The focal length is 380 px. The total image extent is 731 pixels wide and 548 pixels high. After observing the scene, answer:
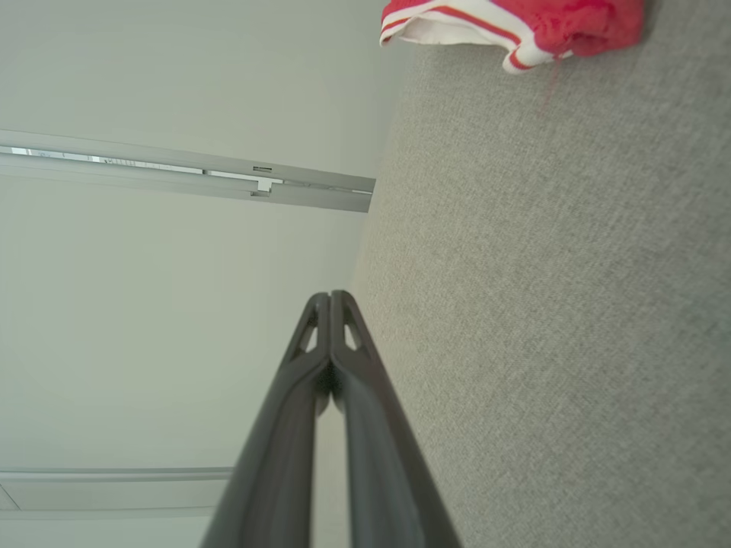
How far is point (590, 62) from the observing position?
160mm

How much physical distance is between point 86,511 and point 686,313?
1.61 m

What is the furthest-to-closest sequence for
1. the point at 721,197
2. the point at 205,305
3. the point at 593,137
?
the point at 205,305 → the point at 593,137 → the point at 721,197

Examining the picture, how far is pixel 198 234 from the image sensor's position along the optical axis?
0.70m

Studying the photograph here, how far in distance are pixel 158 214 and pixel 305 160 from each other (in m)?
0.29

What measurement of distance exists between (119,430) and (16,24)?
933 mm

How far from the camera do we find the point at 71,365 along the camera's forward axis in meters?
0.78

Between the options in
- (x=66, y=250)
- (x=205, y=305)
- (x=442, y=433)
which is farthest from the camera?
(x=205, y=305)

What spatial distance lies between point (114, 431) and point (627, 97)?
120.8 centimetres

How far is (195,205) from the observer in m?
0.66

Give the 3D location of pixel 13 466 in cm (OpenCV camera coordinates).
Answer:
(-99.1, 54.8, 92.9)

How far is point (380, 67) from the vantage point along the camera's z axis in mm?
629

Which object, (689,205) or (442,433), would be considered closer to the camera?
(689,205)

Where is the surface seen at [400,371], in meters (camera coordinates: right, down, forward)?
(0.027, 0.075, 0.297)

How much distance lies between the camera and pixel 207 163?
634mm

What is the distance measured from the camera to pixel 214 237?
2.330ft

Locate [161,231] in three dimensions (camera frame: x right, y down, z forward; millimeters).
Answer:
(-384, -80, 672)

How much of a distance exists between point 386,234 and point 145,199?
0.50 m

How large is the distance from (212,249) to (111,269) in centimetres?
20.0

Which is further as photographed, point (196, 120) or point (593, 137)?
point (196, 120)

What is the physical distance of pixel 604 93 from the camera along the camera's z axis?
154mm

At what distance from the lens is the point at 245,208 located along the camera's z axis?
0.70 m

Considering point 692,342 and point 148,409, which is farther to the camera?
point 148,409
